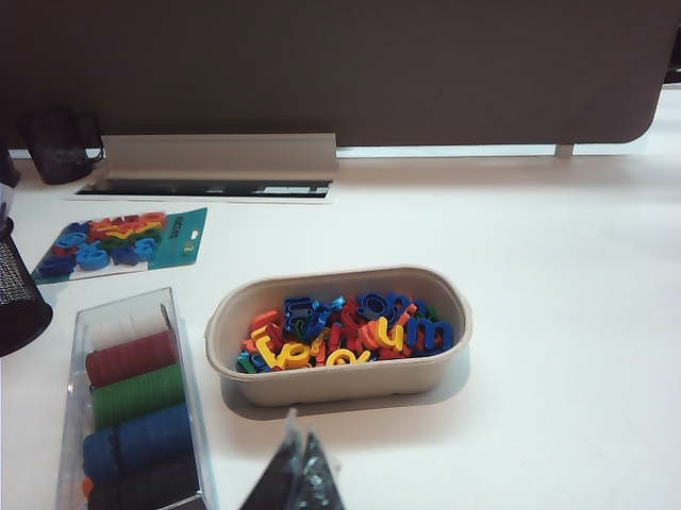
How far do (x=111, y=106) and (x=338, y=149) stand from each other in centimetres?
35.7

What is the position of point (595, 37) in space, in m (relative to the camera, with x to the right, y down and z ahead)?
(0.303, -0.263, 0.592)

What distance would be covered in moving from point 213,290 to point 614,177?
512mm

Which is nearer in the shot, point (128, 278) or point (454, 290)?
point (454, 290)

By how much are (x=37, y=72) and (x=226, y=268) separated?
0.503 m

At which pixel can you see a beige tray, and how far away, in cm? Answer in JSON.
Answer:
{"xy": [342, 388], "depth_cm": 32.9}

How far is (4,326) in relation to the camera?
41.2 cm

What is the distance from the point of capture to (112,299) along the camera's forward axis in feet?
1.572

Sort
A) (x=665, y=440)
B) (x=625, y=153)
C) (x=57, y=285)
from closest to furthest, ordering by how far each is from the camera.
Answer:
1. (x=665, y=440)
2. (x=57, y=285)
3. (x=625, y=153)

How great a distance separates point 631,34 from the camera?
584mm

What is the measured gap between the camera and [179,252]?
54.1 centimetres

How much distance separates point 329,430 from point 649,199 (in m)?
0.474

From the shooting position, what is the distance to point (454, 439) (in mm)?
317

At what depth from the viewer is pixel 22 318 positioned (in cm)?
42.5

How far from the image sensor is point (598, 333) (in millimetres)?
390

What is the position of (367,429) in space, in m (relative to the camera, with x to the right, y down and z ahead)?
(0.014, 0.119, 0.328)

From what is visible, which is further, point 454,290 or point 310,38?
point 310,38

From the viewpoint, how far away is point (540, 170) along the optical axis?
65.9 centimetres
